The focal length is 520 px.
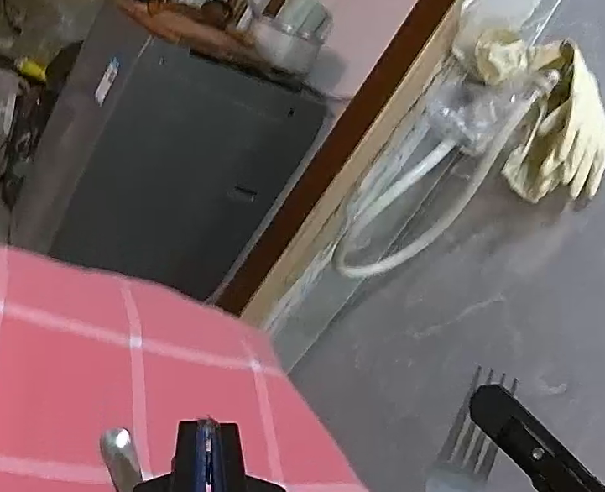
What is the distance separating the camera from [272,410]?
15.07 inches

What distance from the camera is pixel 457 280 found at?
825 millimetres

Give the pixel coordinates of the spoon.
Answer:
(130, 476)

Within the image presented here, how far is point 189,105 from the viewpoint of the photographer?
105.4 cm

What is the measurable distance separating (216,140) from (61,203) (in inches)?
15.08

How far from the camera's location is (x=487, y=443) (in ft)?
0.658

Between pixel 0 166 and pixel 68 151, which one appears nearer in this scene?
pixel 68 151

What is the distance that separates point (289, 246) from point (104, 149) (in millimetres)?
441

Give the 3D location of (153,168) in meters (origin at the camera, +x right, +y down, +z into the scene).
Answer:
(-0.322, -0.175, 1.102)

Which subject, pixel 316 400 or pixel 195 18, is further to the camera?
pixel 195 18

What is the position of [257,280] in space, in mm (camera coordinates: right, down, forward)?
(-88, 67, 1009)

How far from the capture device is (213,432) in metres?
0.109

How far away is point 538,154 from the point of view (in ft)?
2.251

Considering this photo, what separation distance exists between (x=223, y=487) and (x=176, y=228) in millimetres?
1177

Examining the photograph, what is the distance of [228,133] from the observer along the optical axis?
1143mm

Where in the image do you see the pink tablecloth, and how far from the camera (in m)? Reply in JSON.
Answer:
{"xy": [63, 358], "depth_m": 0.298}

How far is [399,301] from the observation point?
0.907m

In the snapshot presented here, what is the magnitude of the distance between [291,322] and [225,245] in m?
0.404

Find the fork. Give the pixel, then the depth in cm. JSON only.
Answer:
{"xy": [461, 459], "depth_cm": 20.1}

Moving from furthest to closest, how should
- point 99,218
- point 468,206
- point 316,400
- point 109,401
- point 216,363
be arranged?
point 99,218, point 316,400, point 468,206, point 216,363, point 109,401
